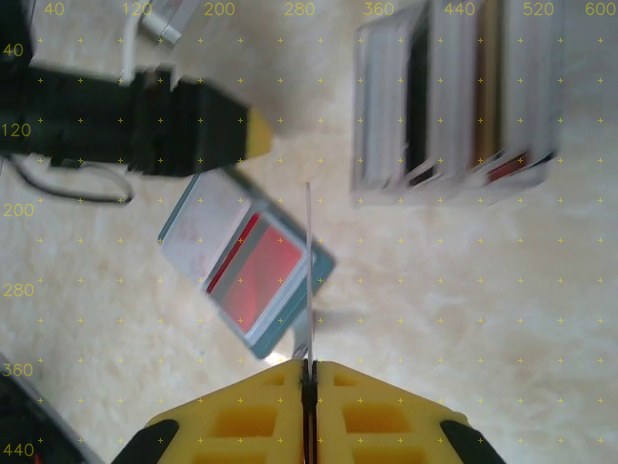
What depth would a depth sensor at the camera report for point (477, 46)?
about 176 millimeters
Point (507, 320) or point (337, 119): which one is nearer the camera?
point (507, 320)
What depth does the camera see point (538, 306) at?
about 219 millimeters
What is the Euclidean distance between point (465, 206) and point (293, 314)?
about 147 millimeters
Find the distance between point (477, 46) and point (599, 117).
about 90 millimeters
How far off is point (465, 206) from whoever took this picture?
about 240 millimeters
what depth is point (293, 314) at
about 294 millimeters
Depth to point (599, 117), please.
about 208 millimeters
